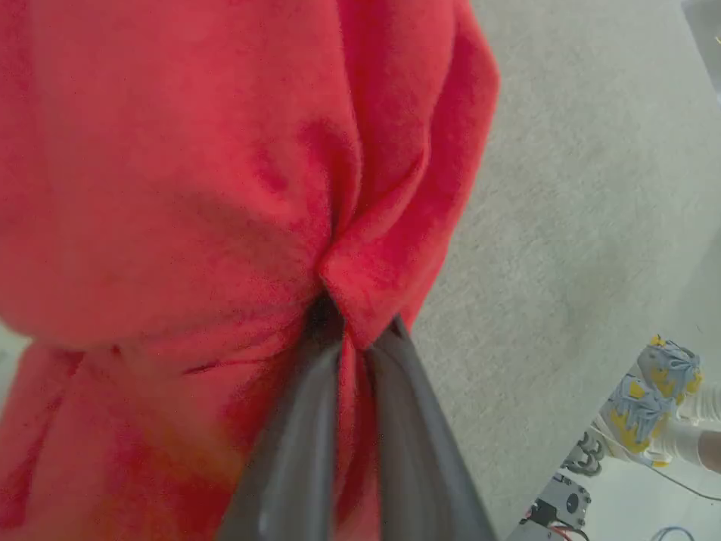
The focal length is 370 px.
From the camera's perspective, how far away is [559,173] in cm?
20.2

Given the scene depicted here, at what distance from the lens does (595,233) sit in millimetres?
216

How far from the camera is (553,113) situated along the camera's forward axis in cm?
20.2

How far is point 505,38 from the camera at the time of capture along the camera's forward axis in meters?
0.19

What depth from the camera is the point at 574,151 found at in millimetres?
210

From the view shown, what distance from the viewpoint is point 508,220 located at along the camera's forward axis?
0.18 m

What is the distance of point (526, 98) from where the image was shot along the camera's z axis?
0.629 feet

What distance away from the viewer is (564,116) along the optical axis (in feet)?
0.68

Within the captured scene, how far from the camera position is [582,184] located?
0.695ft
